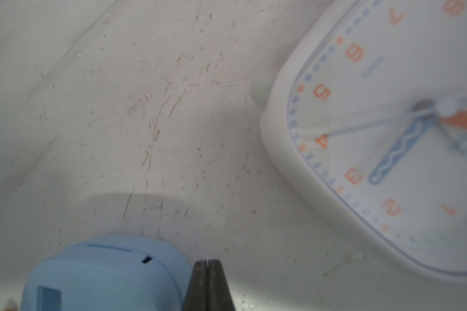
relative position of the white clock seen at column 379, row 78 wrt fingertips in gripper coords
Say it as you would aloud.
=> six centimetres to the right / eight centimetres up / one centimetre forward
